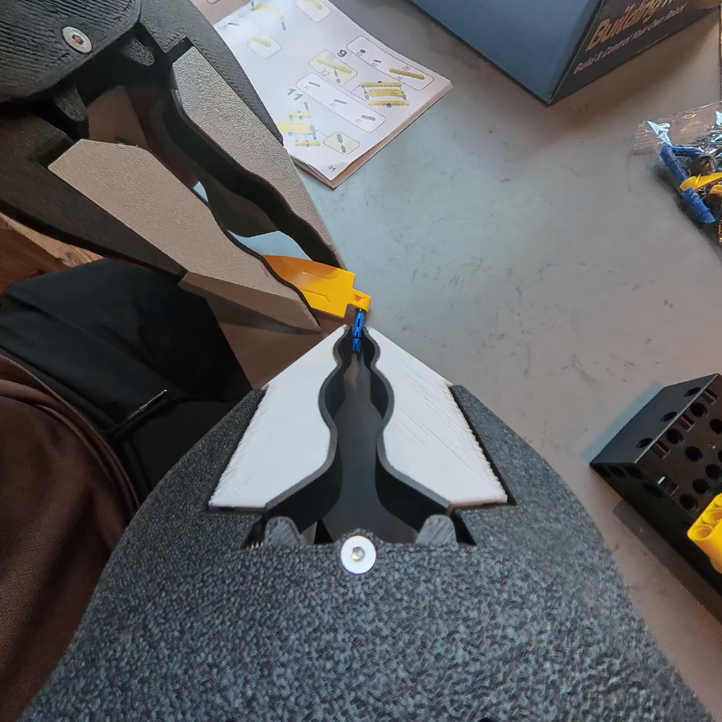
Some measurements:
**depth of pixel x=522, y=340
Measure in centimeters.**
15.4 centimeters.

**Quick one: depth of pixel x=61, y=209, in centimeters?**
8.4 centimeters.

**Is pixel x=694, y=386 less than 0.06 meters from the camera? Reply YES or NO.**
NO.

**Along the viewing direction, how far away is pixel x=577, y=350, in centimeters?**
15.2 centimeters.

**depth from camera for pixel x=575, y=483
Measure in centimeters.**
13.2 centimeters.

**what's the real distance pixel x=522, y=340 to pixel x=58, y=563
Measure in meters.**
0.260 meters.

